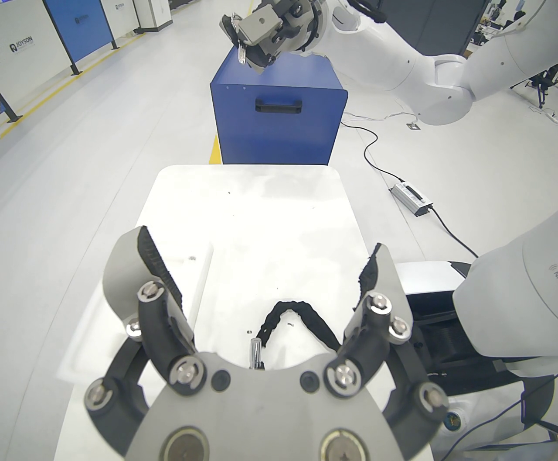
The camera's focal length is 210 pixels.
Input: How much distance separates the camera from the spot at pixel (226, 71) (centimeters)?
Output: Its depth is about 66.5cm.
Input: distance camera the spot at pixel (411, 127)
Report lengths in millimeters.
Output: The camera is 2203mm from the spot at pixel (411, 127).
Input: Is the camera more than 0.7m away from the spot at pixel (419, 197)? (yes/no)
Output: yes
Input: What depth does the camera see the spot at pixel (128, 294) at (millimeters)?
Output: It's 86mm away.
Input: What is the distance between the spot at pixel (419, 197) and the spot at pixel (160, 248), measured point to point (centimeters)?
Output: They're about 168.1cm apart.
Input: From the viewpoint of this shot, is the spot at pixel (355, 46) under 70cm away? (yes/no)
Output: yes
